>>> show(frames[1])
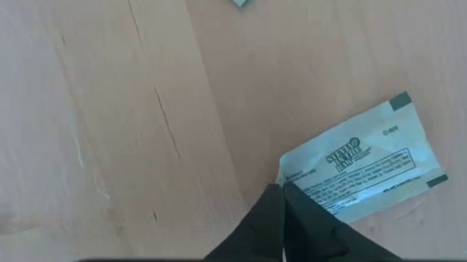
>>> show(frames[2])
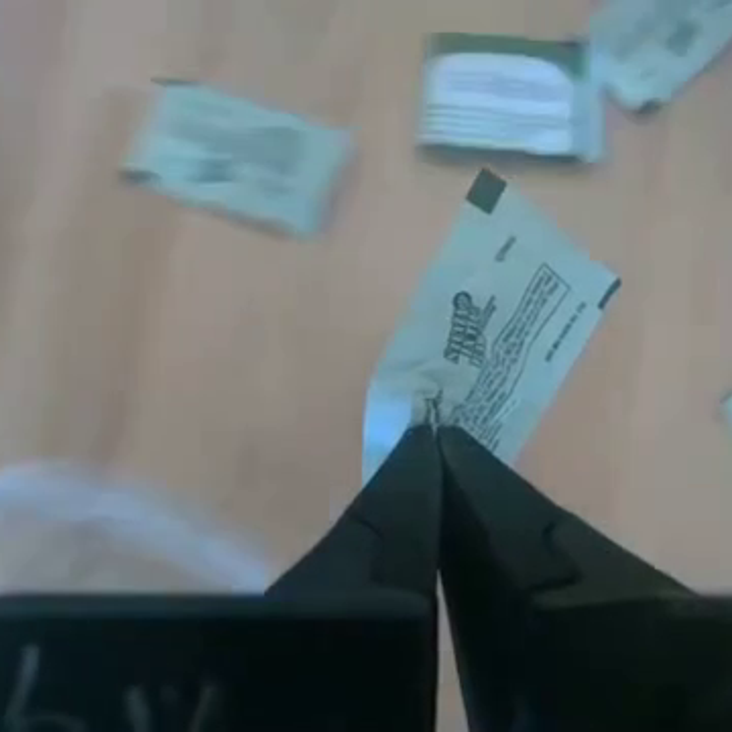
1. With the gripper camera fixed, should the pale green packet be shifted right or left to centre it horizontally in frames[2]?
right
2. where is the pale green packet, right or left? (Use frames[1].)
right
